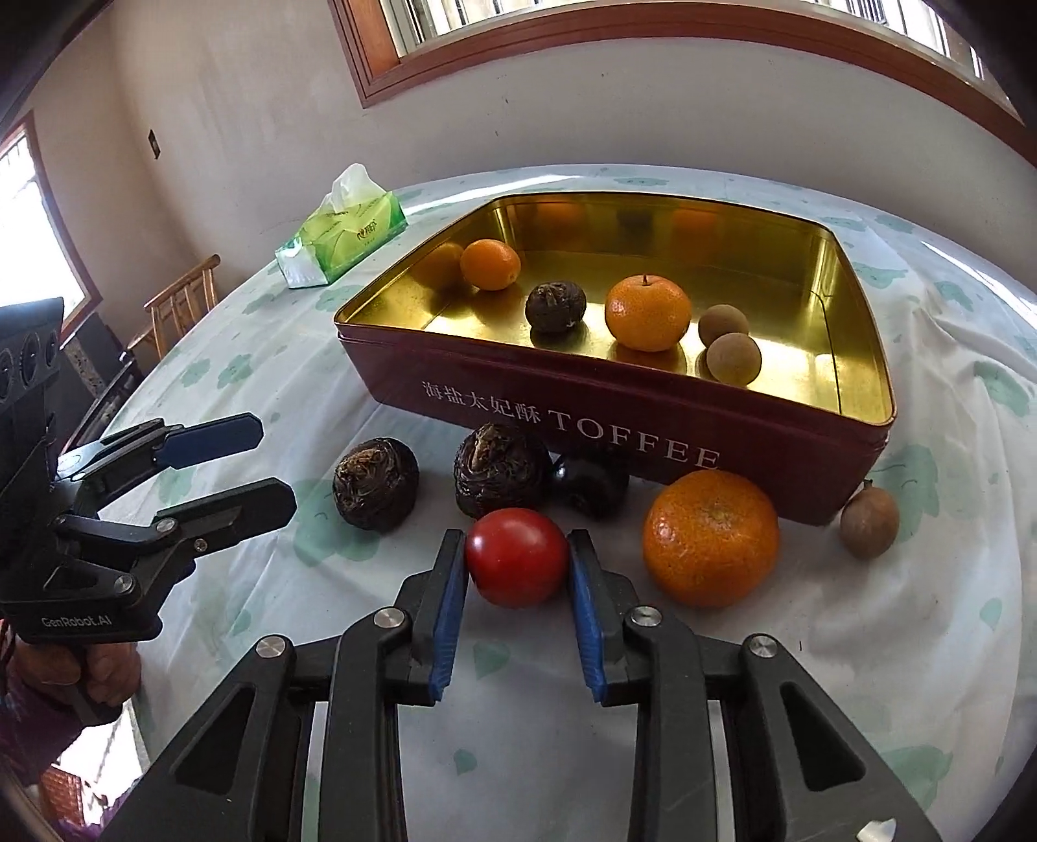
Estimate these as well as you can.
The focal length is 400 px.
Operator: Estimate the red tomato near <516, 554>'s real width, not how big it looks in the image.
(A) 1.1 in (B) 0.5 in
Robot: A
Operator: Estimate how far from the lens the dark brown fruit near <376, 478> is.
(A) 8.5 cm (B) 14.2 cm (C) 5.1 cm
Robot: B
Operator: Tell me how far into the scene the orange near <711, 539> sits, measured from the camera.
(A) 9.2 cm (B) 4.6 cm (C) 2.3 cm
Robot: A
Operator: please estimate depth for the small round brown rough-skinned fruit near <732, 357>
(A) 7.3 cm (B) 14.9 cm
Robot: B
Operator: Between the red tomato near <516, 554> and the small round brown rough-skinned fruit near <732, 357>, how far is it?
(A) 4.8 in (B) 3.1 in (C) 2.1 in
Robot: A
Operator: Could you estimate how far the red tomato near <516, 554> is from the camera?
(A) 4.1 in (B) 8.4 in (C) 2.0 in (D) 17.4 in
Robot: A
